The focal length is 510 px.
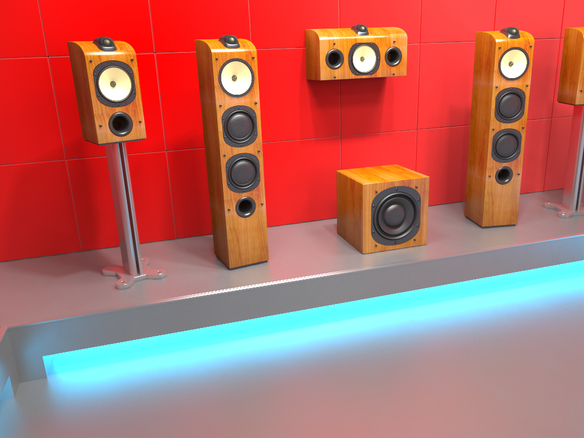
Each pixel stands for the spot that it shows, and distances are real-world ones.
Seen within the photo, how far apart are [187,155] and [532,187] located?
7.67ft

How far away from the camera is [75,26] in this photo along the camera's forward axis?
2.42m

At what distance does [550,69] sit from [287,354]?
2527 millimetres

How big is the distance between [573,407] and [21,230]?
259cm

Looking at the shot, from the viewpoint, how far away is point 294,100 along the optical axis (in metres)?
2.83

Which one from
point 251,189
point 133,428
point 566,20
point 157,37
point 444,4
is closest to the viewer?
point 133,428

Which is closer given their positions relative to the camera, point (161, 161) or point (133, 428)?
point (133, 428)

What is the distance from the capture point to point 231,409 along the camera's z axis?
1814 millimetres

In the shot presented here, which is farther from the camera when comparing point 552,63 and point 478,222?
point 552,63

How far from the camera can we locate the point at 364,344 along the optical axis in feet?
7.18

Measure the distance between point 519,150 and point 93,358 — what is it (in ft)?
7.68

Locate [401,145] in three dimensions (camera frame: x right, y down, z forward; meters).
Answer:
(0.67, -0.45, 3.09)

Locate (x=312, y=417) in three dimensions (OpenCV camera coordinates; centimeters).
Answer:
(7, 69, 176)

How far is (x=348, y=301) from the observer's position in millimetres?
2360

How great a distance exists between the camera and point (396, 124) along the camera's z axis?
3.05m

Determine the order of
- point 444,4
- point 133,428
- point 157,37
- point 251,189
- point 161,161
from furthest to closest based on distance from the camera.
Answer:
point 444,4 → point 161,161 → point 157,37 → point 251,189 → point 133,428

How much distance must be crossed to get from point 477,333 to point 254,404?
1052mm

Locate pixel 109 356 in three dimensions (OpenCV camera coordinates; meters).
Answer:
(-0.79, 0.59, 2.19)

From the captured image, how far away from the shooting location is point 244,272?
236 centimetres

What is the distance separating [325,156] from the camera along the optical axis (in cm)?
297

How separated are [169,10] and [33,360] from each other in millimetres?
1730

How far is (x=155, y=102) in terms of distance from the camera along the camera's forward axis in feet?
8.61

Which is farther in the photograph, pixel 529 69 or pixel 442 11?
pixel 442 11
